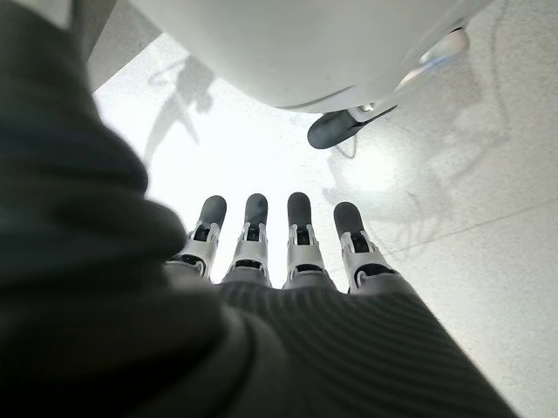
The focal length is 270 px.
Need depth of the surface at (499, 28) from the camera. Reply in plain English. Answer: The range from the camera to the surface at (499, 28) is 543 millimetres.
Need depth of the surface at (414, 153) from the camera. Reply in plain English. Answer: The range from the camera to the surface at (414, 153) is 598 millimetres.
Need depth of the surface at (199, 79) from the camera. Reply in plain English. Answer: The range from the camera to the surface at (199, 79) is 667 millimetres.
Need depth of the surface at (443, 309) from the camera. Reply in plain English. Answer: The range from the camera to the surface at (443, 309) is 620 millimetres.
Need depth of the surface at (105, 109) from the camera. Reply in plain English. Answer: The range from the camera to the surface at (105, 109) is 720 millimetres.
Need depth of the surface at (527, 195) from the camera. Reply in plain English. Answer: The range from the camera to the surface at (527, 195) is 569 millimetres.
